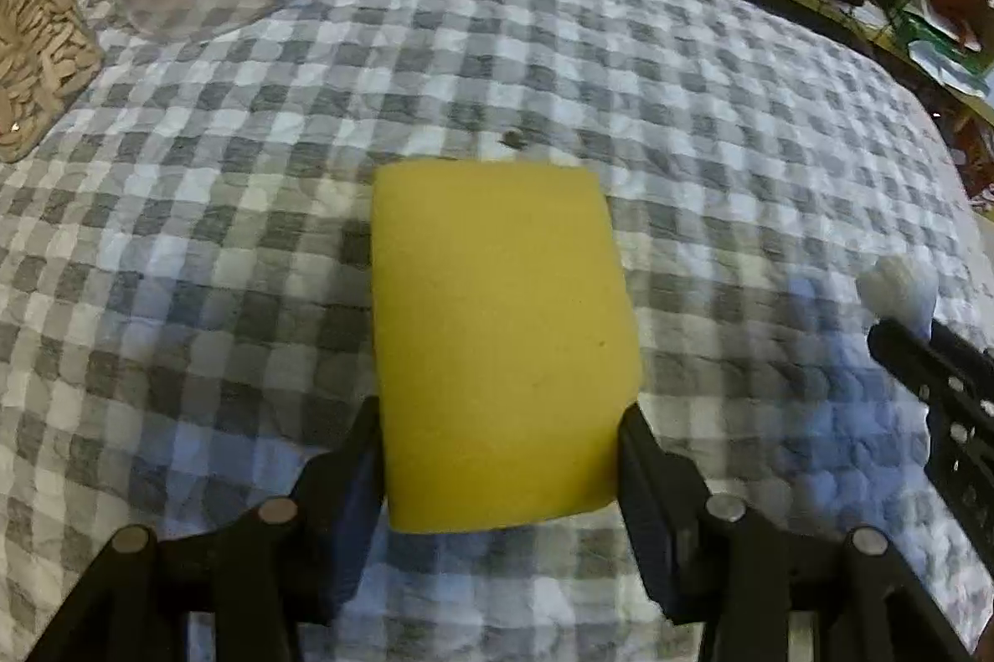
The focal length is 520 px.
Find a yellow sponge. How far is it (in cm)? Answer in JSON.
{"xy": [499, 336], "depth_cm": 10.5}
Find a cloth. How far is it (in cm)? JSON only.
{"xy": [516, 141], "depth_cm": 21.3}
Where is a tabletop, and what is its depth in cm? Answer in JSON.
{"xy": [729, 93], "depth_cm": 26.0}
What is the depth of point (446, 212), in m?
0.116
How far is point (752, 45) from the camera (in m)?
0.288
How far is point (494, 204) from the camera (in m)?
0.120
